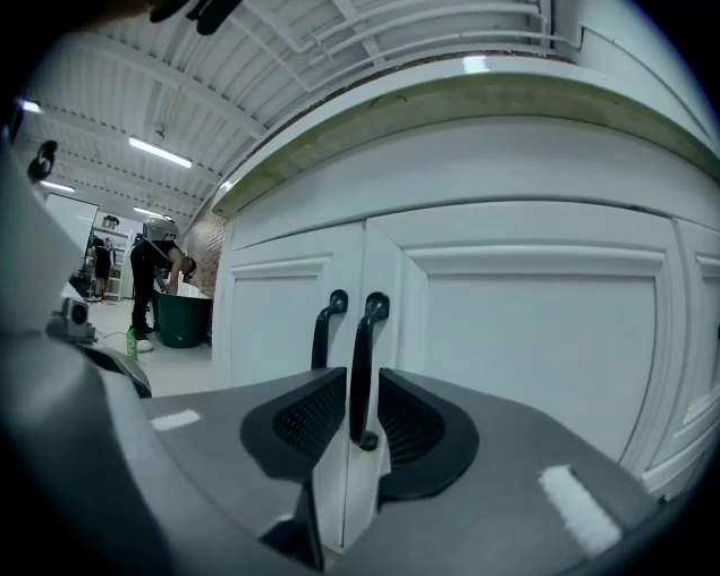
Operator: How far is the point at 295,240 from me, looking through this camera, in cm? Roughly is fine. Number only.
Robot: 17
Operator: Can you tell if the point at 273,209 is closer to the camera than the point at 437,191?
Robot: No.
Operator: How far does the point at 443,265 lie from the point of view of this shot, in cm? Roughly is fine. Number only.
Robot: 10
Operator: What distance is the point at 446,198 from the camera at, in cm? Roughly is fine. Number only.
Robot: 10
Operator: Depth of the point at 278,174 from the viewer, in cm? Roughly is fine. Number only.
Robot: 19
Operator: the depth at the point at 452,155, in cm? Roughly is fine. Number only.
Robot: 10
